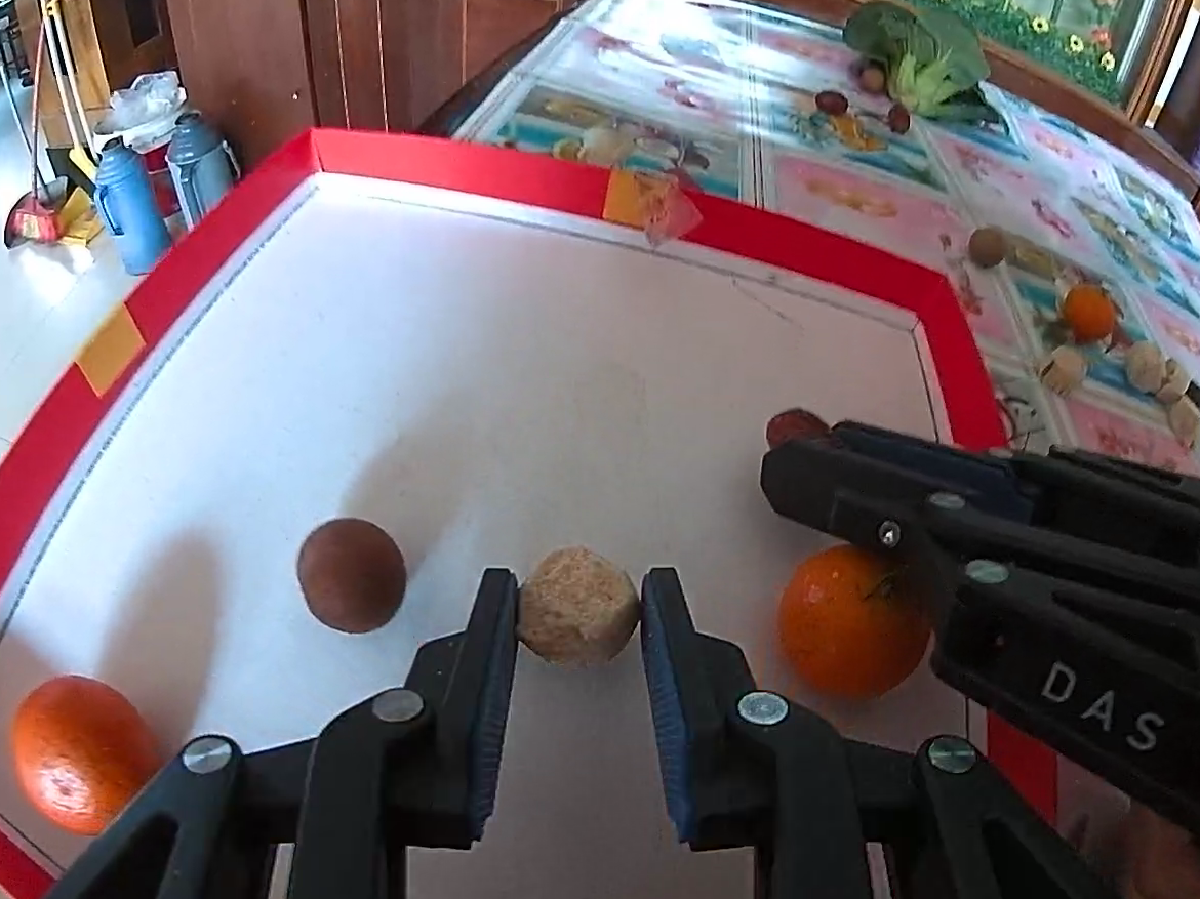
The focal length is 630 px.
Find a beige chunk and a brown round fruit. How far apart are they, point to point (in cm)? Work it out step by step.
Beige chunk: at (578, 604), depth ≈ 11.6 cm
Brown round fruit: at (351, 567), depth ≈ 11.7 cm
Difference across the image ≈ 4.5 cm
Depth difference = 11.7 - 11.6 = 0.1 cm
Straight-line distance = sqrt(difference across the image^2 + depth difference^2) = sqrt(4.5^2 + 0.1^2) = 4.5 cm
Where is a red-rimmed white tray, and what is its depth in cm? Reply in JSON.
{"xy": [418, 335], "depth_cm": 18.9}
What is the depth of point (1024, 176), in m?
0.39
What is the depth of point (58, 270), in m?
1.32
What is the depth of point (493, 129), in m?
0.29
